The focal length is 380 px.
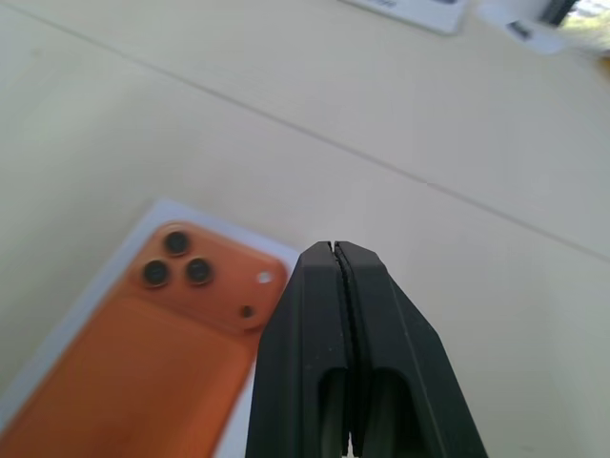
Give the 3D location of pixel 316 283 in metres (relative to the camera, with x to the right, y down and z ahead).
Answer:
(0.003, 0.011, 0.073)

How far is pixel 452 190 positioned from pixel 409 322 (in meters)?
0.235

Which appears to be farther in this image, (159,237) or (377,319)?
(159,237)

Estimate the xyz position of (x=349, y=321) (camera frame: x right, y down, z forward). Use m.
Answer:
(0.009, 0.017, 0.068)

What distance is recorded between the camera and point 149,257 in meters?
0.193

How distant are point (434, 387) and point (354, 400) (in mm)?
14

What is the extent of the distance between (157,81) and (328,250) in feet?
0.897

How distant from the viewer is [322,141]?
285 mm

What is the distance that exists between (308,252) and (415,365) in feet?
0.118

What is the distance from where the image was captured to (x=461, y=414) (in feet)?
0.182

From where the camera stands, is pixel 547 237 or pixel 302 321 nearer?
pixel 302 321

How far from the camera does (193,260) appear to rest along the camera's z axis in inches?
7.66

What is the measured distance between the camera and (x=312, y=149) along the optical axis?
10.99 inches

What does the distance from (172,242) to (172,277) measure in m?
0.020

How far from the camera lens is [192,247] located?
199 mm

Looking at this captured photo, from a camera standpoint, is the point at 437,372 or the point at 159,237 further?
the point at 159,237

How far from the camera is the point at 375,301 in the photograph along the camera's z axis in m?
0.068

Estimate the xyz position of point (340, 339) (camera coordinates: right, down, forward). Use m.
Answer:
(0.007, 0.018, 0.062)

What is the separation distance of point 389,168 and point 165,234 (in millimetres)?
166

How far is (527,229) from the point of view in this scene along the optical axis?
0.271 metres

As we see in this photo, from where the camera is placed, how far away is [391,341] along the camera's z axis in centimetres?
6.2
